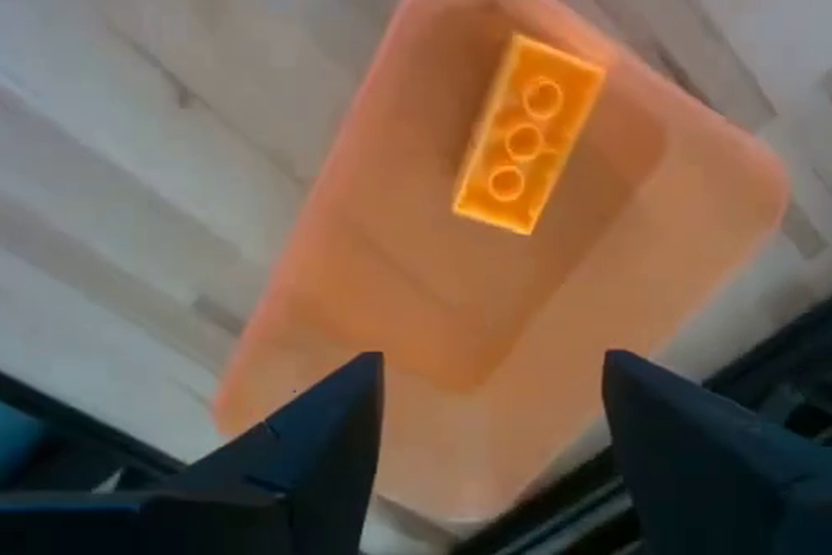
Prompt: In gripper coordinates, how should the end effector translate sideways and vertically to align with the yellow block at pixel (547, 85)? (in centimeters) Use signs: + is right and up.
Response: 1.7, 5.4

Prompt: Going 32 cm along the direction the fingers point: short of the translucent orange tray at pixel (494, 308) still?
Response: no

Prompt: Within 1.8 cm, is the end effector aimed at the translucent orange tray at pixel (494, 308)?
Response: no

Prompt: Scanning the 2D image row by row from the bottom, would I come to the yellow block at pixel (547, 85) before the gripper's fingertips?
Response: no

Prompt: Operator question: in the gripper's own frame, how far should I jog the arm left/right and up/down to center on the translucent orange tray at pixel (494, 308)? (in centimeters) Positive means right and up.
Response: 0.7, -4.2

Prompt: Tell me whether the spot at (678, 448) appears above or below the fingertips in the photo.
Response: below

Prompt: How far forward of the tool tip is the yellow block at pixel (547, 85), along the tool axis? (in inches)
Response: 3.2

